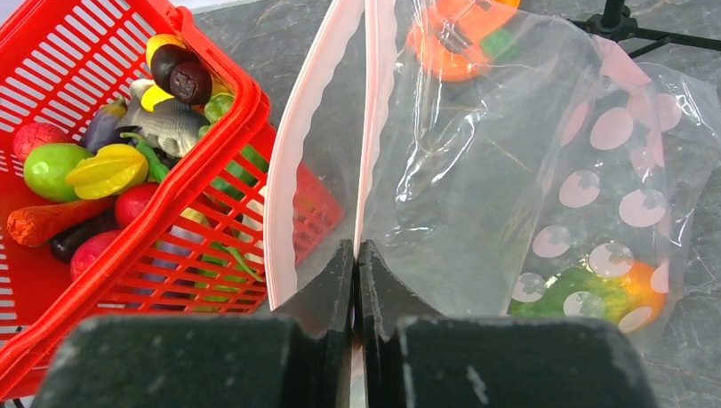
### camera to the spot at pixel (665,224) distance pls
about 319 millimetres

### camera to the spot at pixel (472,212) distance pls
about 278 millimetres

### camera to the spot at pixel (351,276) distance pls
about 108 millimetres

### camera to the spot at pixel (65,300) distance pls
about 243 millimetres

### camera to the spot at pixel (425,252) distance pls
about 266 millimetres

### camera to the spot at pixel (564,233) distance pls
about 301 millimetres

